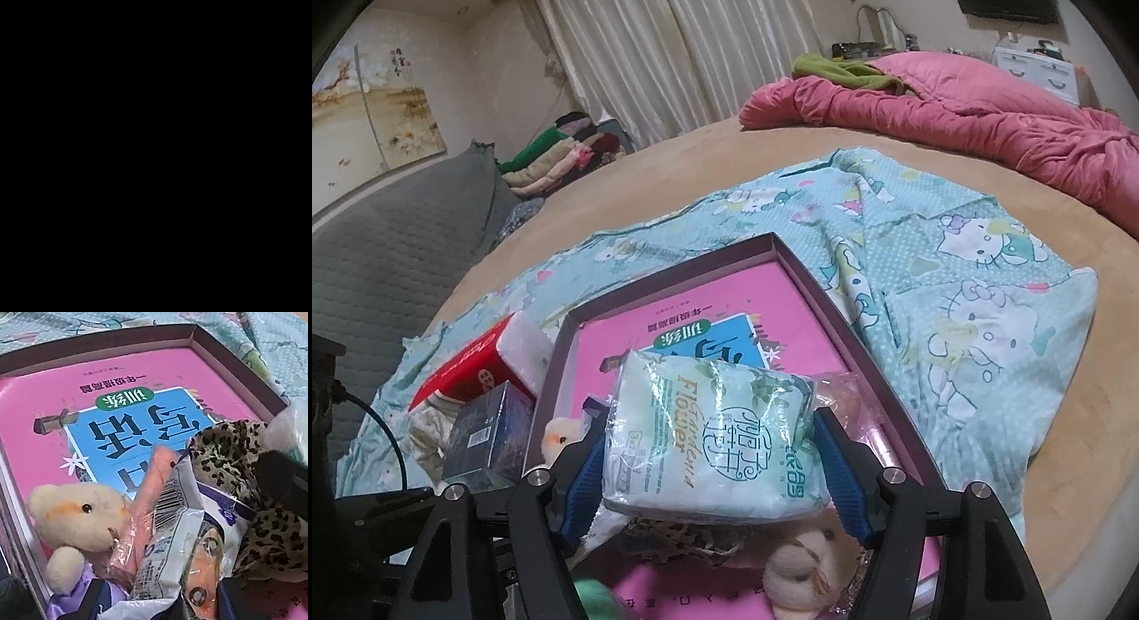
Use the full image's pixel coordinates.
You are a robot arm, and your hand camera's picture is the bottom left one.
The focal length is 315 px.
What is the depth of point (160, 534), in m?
0.131
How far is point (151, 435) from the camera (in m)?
0.230
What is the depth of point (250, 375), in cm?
26.1
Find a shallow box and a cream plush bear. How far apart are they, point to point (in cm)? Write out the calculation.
Shallow box: at (235, 363), depth: about 27.1 cm
Cream plush bear: at (81, 519), depth: about 14.5 cm
Gap across the image: about 17.6 cm
Depth gap = 27.1 - 14.5 = 12.6 cm
Distance = sqrt(gap across the image^2 + depth gap^2) = sqrt(17.6^2 + 12.6^2) = 21.6 cm
